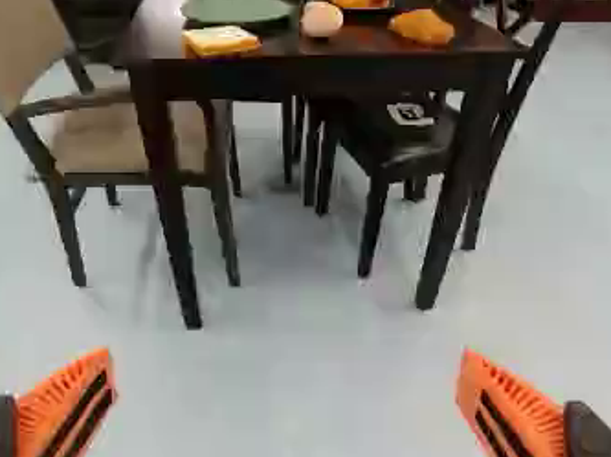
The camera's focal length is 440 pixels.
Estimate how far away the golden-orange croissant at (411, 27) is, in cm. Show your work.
Physical span ≈ 12.9 cm
Endpoints: (388, 27), (454, 27)
Span in the image = 454 − 388 = 66 px
Distance = focal length × physical span ÷ span in the image = 440 × 12.9 ÷ 66 = 86.0 cm
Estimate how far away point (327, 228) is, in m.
1.593
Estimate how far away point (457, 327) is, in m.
1.272
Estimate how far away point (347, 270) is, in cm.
143.1
